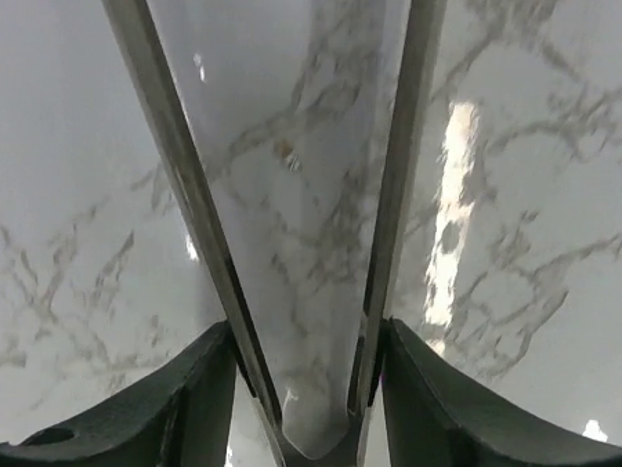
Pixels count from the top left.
The range from the camera to the spot at (62, 178) is fourteen centimetres.
The nearer to the camera, of the spot at (538, 14) and the spot at (505, 319), is the spot at (538, 14).
The vector from the spot at (538, 14) to the spot at (223, 314) has a length of eleven centimetres.
The actual distance between the spot at (134, 220) and the spot at (505, 319) is close to ten centimetres.
In terms of distance to the camera, between the spot at (18, 46) and the spot at (357, 339) the larger belongs to the spot at (357, 339).
From where the picture was taken, the spot at (134, 220) is about fourteen centimetres away.
